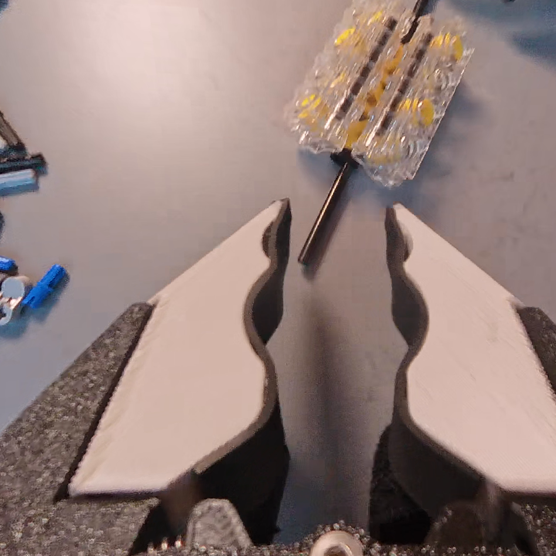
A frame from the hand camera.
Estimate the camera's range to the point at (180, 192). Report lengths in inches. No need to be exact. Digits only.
7
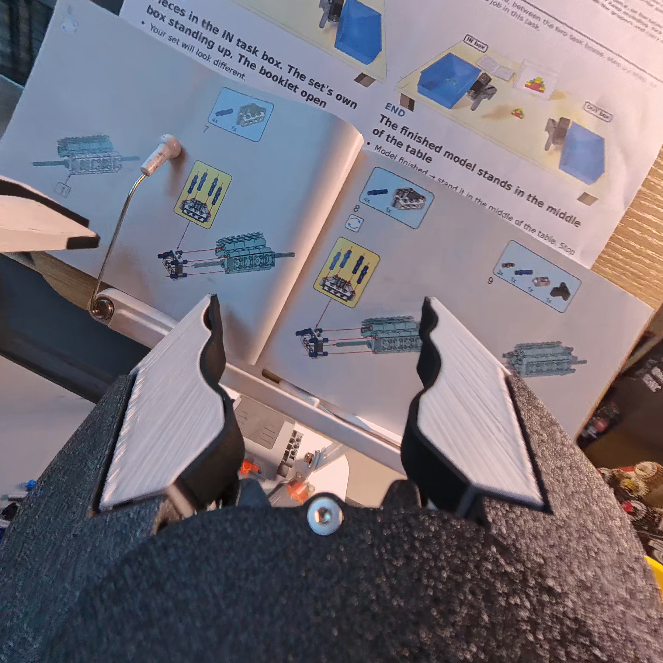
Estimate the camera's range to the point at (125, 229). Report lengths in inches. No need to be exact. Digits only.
6
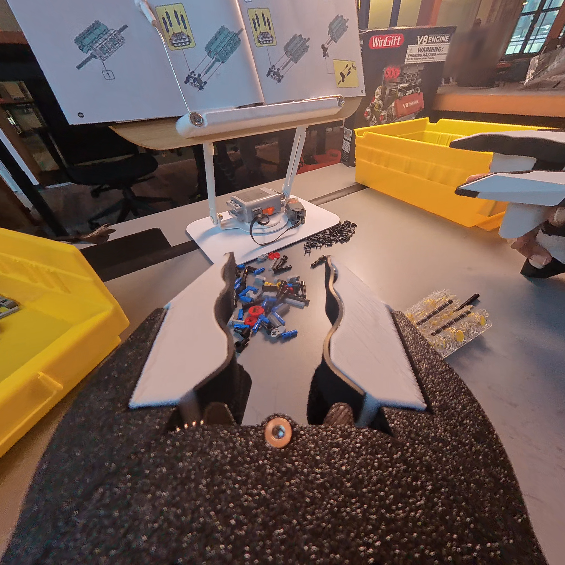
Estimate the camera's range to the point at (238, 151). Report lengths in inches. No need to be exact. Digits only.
84
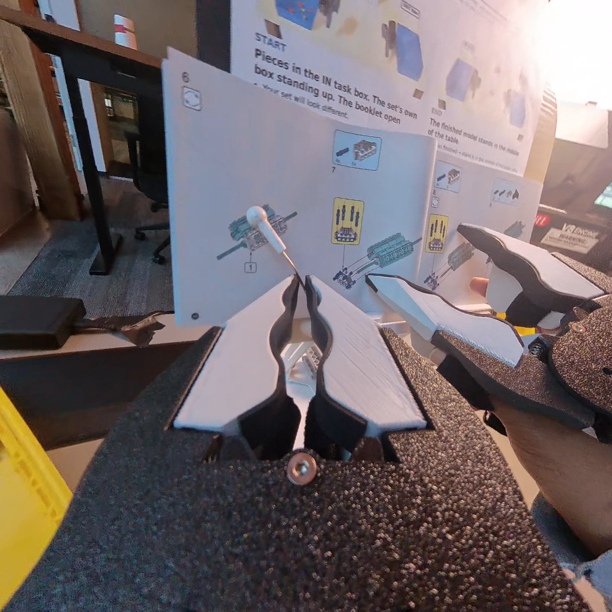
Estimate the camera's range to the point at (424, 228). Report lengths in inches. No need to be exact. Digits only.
8
